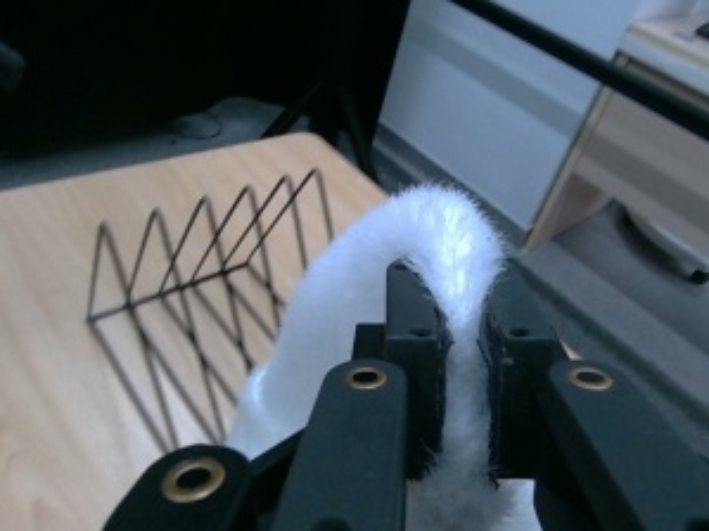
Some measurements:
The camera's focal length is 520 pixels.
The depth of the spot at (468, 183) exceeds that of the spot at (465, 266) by 1.7 m.
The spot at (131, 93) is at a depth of 1.7 m.
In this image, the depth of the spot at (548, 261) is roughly 1.6 m.
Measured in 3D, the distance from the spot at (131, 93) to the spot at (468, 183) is 1.1 m.
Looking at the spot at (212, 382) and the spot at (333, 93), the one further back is the spot at (333, 93).
